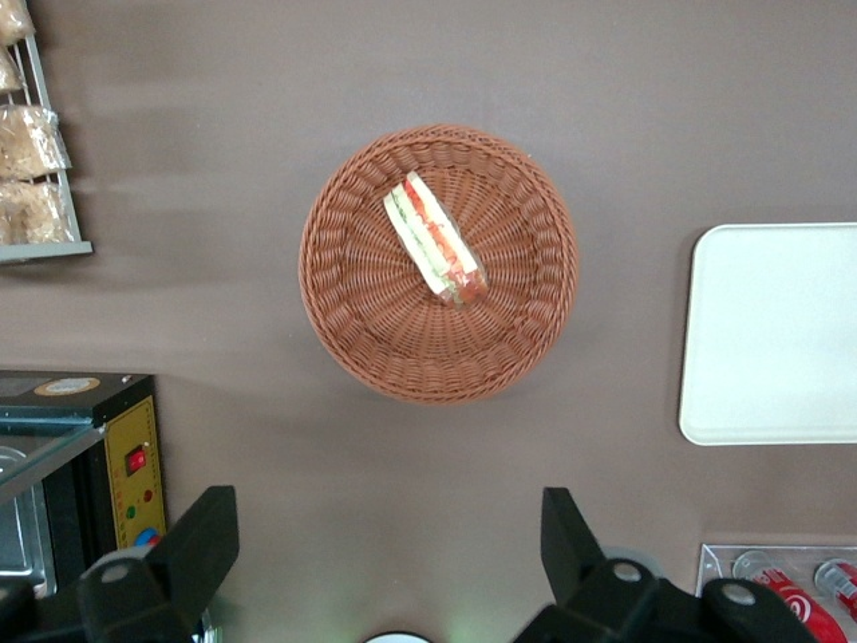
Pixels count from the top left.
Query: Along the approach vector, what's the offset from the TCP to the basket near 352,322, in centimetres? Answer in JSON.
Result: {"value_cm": 43.3}
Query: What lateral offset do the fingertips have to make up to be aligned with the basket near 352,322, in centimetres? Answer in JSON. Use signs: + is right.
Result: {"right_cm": -7.6}
